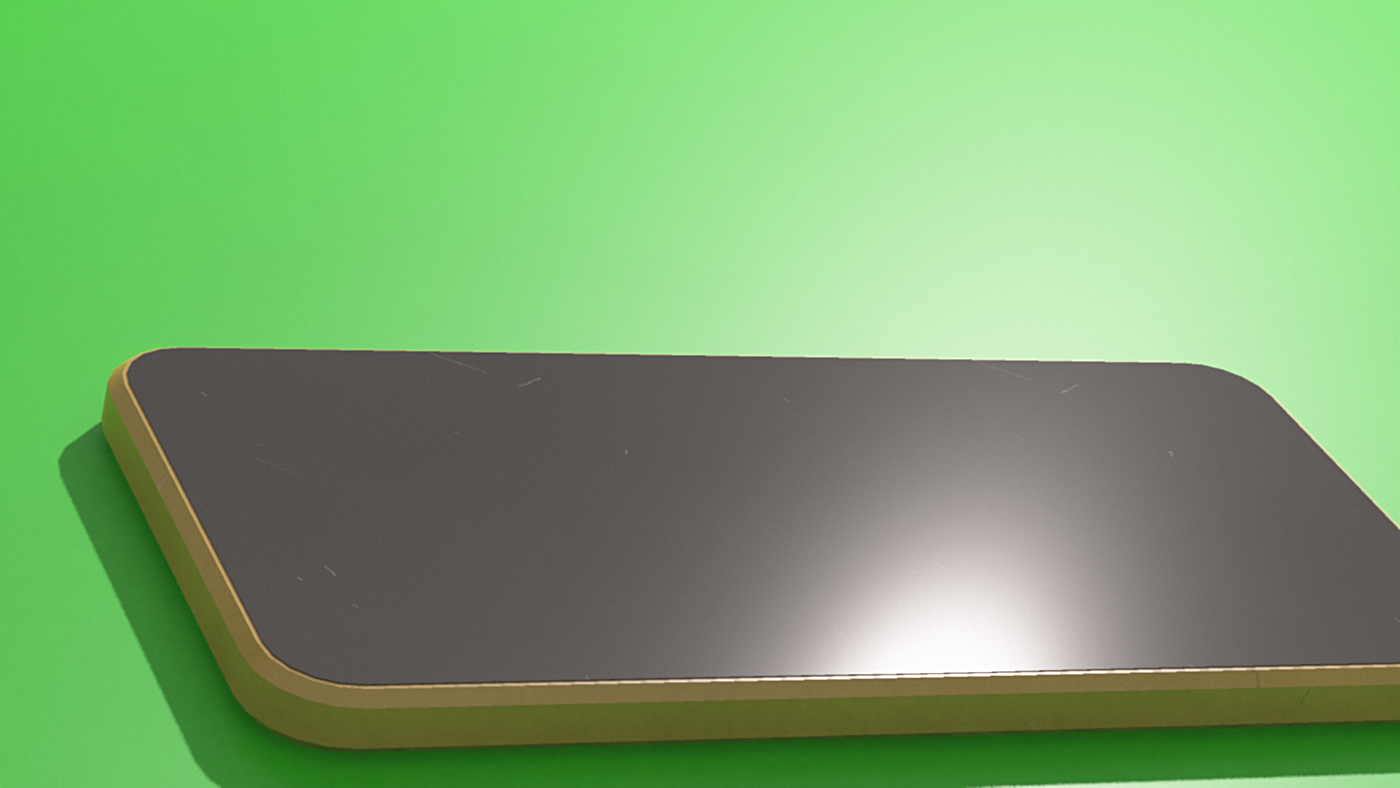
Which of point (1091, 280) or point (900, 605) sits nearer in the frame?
point (900, 605)

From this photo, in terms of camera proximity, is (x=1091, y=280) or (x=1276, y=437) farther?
(x=1091, y=280)

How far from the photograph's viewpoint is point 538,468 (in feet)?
1.576

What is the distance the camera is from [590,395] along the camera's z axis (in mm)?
500

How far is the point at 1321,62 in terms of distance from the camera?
68.3cm

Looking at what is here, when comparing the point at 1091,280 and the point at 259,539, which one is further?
the point at 1091,280

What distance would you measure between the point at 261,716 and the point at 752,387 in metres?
0.101

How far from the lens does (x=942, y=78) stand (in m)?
0.640

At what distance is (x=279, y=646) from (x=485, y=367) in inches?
2.99

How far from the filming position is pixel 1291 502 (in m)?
0.515

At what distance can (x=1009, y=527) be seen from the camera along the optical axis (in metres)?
0.493

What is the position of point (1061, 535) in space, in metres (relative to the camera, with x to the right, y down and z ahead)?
(0.043, 0.017, 0.494)

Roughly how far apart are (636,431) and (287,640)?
73 millimetres

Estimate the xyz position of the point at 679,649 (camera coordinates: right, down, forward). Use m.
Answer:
(-0.002, 0.028, 0.450)

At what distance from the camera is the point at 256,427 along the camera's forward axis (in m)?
0.474

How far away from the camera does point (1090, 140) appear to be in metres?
0.630

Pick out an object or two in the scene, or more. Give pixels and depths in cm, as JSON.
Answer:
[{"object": "phone", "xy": [753, 546], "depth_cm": 47.5}]

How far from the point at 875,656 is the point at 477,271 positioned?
0.108 m
